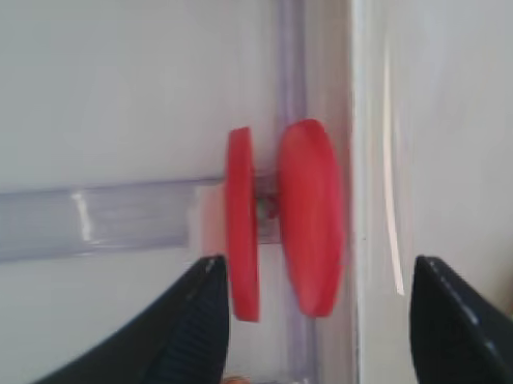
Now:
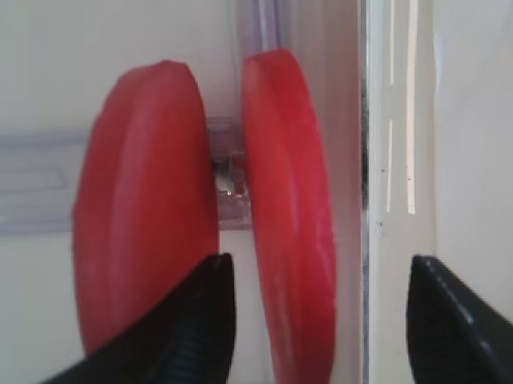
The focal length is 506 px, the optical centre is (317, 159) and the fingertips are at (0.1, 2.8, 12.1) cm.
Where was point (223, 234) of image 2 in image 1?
[259, 247]
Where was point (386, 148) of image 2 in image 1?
[368, 187]
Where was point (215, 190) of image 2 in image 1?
[256, 217]
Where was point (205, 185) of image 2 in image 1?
[252, 214]
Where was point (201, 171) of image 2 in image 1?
[250, 204]
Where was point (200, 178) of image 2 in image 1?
[250, 208]
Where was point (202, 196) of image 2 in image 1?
[250, 220]
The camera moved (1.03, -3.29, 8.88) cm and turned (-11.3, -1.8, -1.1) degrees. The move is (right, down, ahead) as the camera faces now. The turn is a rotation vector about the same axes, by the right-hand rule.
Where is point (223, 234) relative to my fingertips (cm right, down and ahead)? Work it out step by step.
Same point in image 1: (259, 247)
Lens distortion: small
Without the rotation = (259, 247) rotated by (11.3, 1.8, 1.1) degrees = (275, 145)
Disparity in y = 145 − 234 = -89 px
Pixels from centre = 145 − 159 = -14 px
Depth = (focal length × move down − pixels from centre × move ahead) / disparity = (506 × (-3.29) − (-14) × 8.88) / (-89) = (-1664.74 − (-124.32)) / (-89) = -1540.42 / (-89) = 17.3 cm
Right of the camera = (x − centre x) × depth / focal length = (223 − 317) × 17.3 / 506 = -3.2 cm
Down from the camera = (y − centre y) × depth / focal length = (234 − 159) × 17.3 / 506 = 2.6 cm
Offset = (right, down, depth) − fingertips = (-3.2, 2.6, 17.3) − (0.1, 2.8, 12.1) = (-3.3, -0.2, 5.2) cm
If I closed now, would that point be between the fingertips? no
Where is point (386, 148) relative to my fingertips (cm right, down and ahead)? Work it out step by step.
Same point in image 1: (368, 187)
Lens distortion: small
Without the rotation = (368, 187) rotated by (11.3, 1.8, 1.1) degrees = (385, 88)
Disparity in y = 88 − 148 = -60 px
Pixels from centre = 88 − 159 = -71 px
Depth = (focal length × move down − pixels from centre × move ahead) / disparity = (506 × (-3.29) − (-71) × 8.88) / (-60) = (-1664.74 − (-630.48)) / (-60) = -1034.26 / (-60) = 17.2 cm
Right of the camera = (x − centre x) × depth / focal length = (386 − 317) × 17.2 / 506 = 2.3 cm
Down from the camera = (y − centre y) × depth / focal length = (148 − 159) × 17.2 / 506 = -0.4 cm
Offset = (right, down, depth) − fingertips = (2.3, -0.4, 17.2) − (0.1, 2.8, 12.1) = (2.2, -3.2, 5.1) cm
If I closed now, would that point be between the fingertips? no
